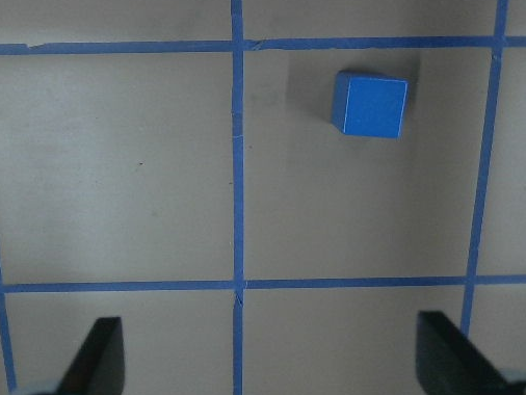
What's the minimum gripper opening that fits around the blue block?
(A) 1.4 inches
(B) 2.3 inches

B

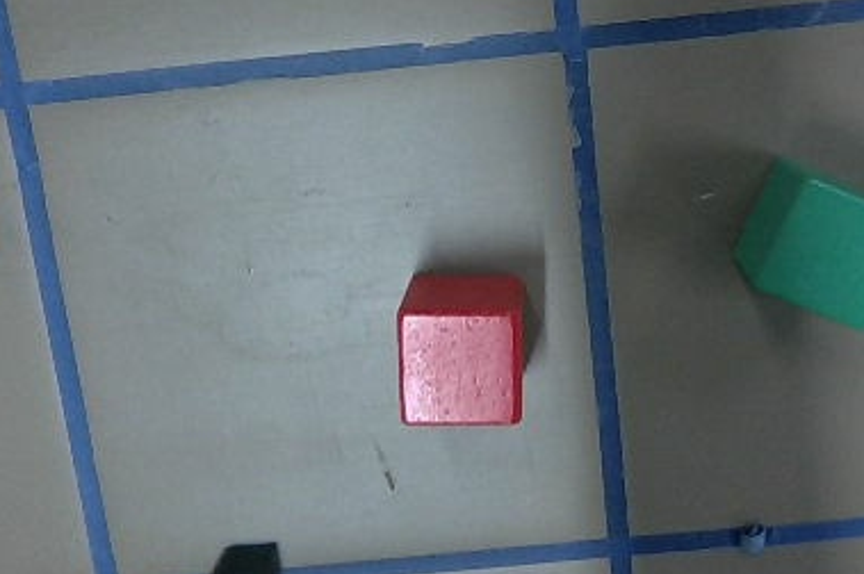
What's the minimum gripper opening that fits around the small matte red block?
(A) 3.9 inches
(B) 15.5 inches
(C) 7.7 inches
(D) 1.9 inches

D

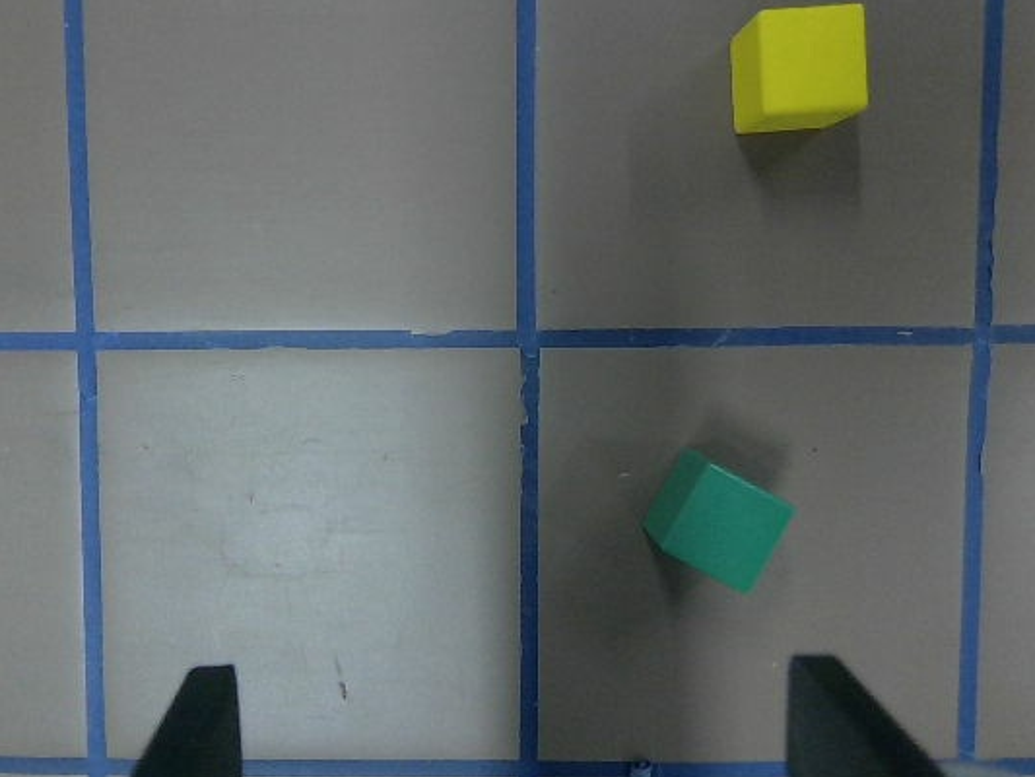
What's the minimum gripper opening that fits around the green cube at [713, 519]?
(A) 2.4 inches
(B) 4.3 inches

A

